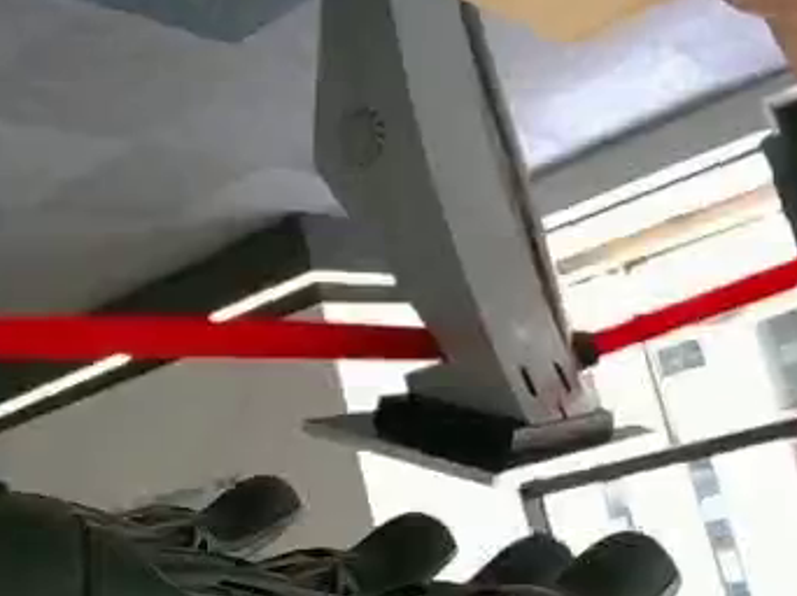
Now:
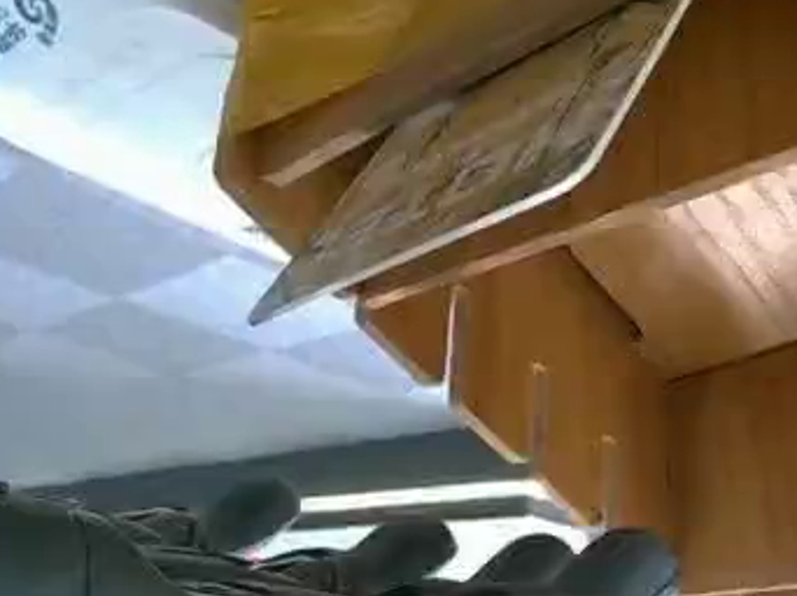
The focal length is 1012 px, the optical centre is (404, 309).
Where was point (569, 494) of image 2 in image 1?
out of view
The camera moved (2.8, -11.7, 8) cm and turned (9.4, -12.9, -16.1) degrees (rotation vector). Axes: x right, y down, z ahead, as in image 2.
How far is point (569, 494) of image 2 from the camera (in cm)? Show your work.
Same point in image 1: out of view, so can't triangulate
Depth by eye ≈ 20.4 cm
